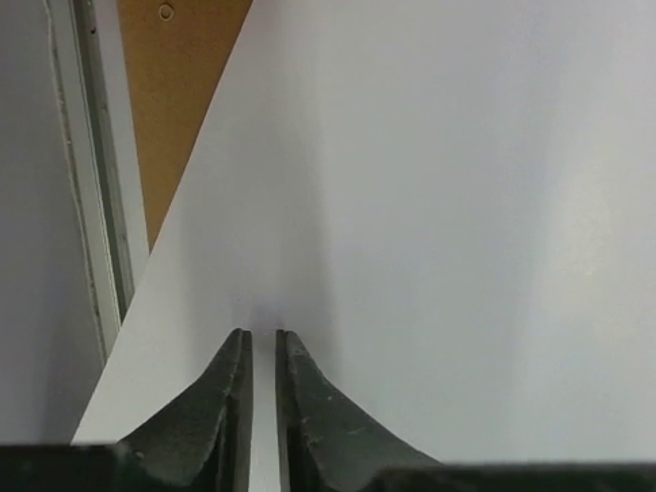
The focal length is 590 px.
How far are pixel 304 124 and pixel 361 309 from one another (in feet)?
0.146

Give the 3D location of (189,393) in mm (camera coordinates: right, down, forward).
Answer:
(-24, 26, 100)

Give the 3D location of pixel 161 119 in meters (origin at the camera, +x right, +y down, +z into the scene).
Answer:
(-0.041, -0.031, 0.143)

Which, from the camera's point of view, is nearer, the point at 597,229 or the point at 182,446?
the point at 182,446

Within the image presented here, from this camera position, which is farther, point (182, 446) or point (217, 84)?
point (217, 84)

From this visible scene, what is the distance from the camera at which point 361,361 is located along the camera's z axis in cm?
14.2

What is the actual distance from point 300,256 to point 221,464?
0.073m

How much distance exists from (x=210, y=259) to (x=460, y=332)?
0.063 meters

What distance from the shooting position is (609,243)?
0.410 ft

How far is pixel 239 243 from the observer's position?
5.63 inches

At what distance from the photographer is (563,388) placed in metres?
0.134

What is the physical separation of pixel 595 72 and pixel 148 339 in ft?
0.406

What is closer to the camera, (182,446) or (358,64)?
(182,446)

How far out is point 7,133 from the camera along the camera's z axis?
0.603 feet

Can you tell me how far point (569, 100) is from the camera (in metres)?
0.121

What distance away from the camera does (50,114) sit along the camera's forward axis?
0.204 m

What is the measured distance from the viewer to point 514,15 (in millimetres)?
119

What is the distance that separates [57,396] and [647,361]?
0.610 ft

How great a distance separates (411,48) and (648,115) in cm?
4.7

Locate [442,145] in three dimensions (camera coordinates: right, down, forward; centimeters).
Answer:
(2.3, -2.1, 12.6)

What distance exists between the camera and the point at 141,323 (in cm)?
15.8
